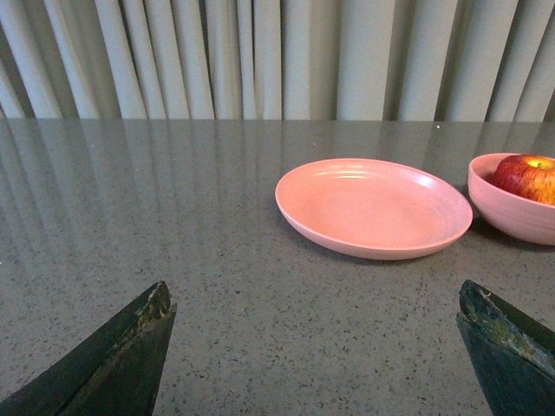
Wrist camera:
Relative to the gripper, how far over to the left or right is the plate seen at column 372, row 208? Give it in cm.
Answer:
9.5 cm right.
How far in the gripper's pointing direction does the bowl seen at column 511, row 213 lie beyond the fingertips? Give it in cm.
Answer:
18.0 cm.
The bowl seen at column 511, row 213, left or right of the fingertips, and how much? Give it in cm.
Answer:
19.4 cm right.
After a 10 cm push forward along its pointing axis, is the end effector still shy of the plate seen at column 372, row 208? Yes or no?
Answer:
Yes.
